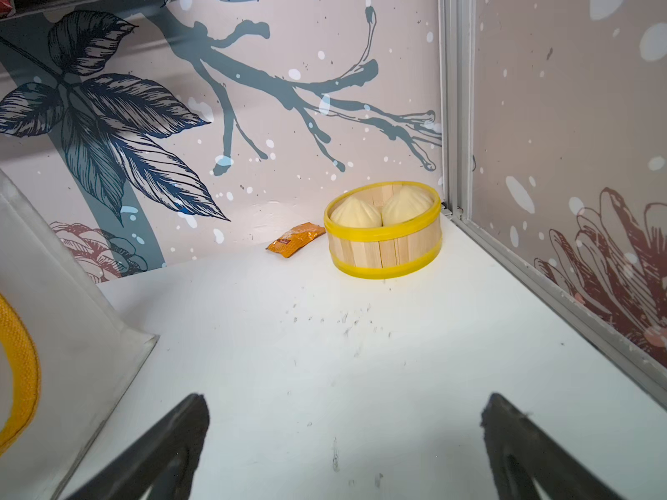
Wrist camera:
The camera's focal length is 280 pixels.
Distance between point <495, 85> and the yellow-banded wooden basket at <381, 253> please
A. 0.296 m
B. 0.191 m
A
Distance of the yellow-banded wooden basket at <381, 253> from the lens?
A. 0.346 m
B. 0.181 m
A
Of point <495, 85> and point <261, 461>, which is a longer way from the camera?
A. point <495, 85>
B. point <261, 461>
A
